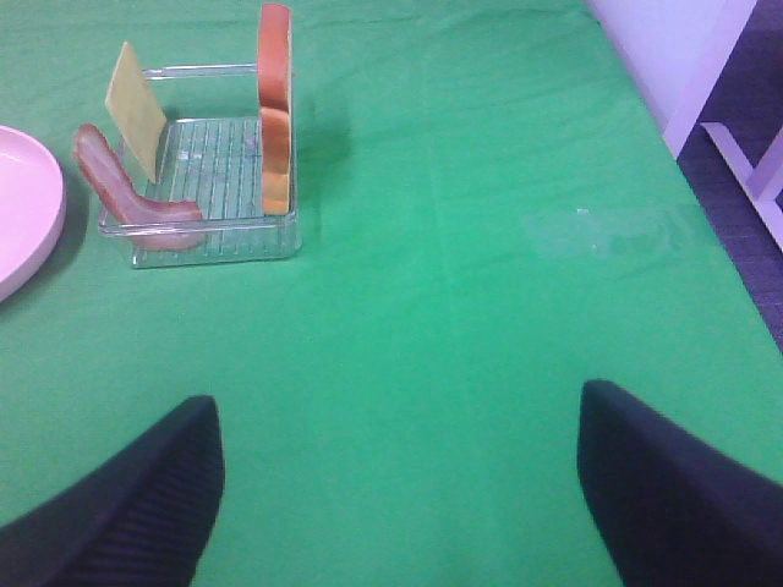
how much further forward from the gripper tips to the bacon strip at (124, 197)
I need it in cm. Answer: 32.8 centimeters or so.
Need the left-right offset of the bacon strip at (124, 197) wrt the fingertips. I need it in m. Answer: 0.182 meters left, roughly.
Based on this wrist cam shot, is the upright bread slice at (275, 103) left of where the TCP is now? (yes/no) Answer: yes
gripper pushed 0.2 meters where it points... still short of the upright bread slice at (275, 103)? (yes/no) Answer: yes
